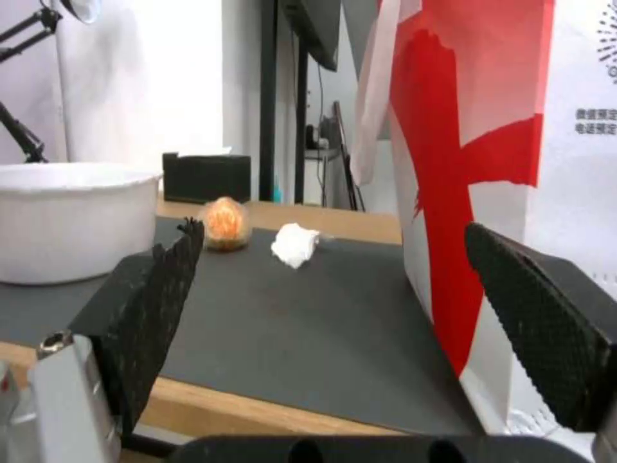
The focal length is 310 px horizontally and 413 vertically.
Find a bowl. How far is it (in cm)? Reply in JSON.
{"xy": [74, 216], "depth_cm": 35.4}
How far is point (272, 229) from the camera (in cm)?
65.2
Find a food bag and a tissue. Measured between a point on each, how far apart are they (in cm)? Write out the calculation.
Food bag: at (223, 223), depth ~ 48.4 cm
Tissue: at (295, 244), depth ~ 50.6 cm
Gap in the image plane ~ 11.2 cm
Depth gap = 50.6 - 48.4 = 2.2 cm
Straight-line distance = sqrt(gap in the image plane**2 + depth gap**2) = sqrt(11.2**2 + 2.2**2) = 11.4 cm
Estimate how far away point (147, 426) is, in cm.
24.2
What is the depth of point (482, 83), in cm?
19.1
